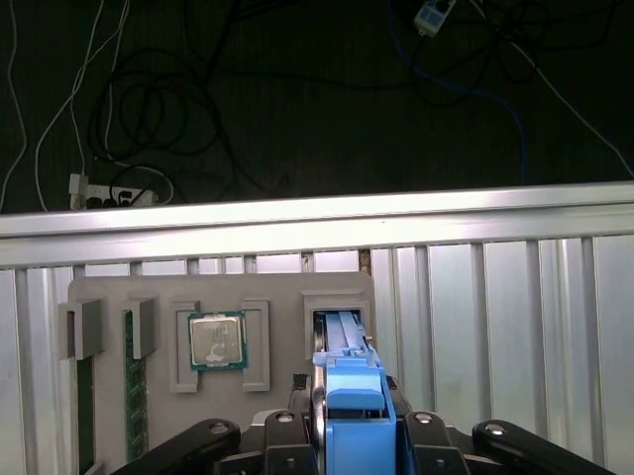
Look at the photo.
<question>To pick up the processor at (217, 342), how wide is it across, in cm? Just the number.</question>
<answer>3.7</answer>
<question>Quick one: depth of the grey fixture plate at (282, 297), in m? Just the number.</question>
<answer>0.265</answer>
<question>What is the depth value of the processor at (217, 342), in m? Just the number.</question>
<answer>0.252</answer>
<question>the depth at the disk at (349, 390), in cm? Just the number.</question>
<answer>11.8</answer>
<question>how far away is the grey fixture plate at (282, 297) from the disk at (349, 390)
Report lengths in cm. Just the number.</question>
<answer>15.1</answer>
